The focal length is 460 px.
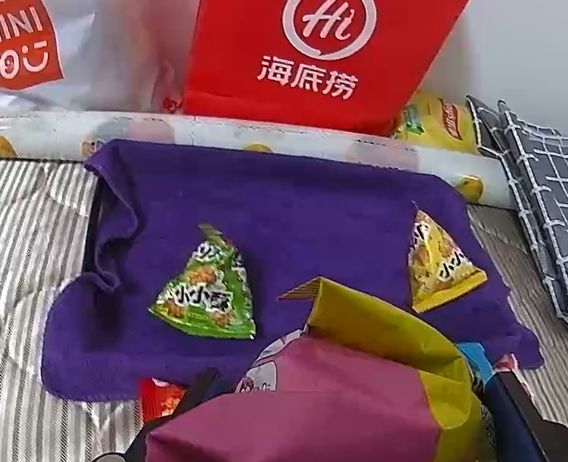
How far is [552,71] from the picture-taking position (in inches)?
22.04

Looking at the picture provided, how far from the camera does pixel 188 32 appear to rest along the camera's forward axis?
47.2 centimetres

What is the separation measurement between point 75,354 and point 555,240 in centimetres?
45.0

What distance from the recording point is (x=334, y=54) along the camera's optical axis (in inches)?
15.92

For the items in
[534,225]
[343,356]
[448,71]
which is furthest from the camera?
[448,71]

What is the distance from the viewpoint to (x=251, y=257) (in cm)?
35.8

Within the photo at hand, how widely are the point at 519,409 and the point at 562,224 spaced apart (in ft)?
1.40

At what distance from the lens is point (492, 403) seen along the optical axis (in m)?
0.10

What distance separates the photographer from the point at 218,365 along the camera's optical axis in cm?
25.3

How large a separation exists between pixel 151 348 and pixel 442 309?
0.24 meters

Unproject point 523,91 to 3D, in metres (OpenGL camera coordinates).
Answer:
(0.347, 0.214, -0.586)

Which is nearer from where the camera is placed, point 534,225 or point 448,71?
point 534,225

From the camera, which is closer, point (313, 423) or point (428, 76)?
point (313, 423)

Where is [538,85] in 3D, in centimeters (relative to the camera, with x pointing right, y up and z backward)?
(37.2, 22.6, -57.8)

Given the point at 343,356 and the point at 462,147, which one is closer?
the point at 343,356

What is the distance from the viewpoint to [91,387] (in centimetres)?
24.0

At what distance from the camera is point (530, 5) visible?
47.7cm

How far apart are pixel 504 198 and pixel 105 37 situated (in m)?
0.47

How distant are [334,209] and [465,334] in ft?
0.55

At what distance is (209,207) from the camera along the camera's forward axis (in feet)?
1.26

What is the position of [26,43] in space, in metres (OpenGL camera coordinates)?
(-0.224, 0.158, -0.317)

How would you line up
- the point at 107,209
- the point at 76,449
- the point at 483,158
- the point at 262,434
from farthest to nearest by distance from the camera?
the point at 483,158 → the point at 107,209 → the point at 76,449 → the point at 262,434

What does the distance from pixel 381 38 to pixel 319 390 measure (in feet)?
1.26
